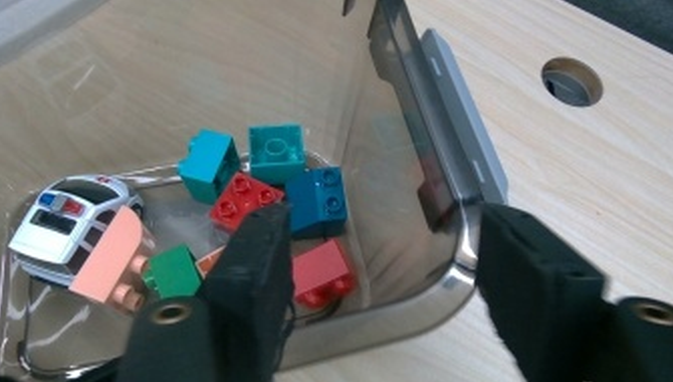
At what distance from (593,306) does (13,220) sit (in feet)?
0.986

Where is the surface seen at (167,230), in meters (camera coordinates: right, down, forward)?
(-0.099, 0.023, 0.258)

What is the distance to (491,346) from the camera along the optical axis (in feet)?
0.799

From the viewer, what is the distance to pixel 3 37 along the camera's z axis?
0.192m

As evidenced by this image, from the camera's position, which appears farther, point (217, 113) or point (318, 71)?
point (217, 113)

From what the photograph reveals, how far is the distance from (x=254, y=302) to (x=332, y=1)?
0.163 metres

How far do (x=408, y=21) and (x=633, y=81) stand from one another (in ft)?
0.895

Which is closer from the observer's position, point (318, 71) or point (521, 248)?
point (521, 248)

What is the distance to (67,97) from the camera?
0.249 m

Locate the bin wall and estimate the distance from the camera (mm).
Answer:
(424, 157), 155 mm

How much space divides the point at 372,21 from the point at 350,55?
3.0 cm

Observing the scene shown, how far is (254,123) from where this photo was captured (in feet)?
0.936

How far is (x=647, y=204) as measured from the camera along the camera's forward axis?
294 millimetres

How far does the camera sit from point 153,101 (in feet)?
0.862

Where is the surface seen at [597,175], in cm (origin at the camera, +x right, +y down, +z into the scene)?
(18.4, -1.1, 30.2)

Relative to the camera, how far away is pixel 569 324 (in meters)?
0.068

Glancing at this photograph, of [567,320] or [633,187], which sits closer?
[567,320]

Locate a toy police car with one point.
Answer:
(73, 220)

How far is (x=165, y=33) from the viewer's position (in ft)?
0.682
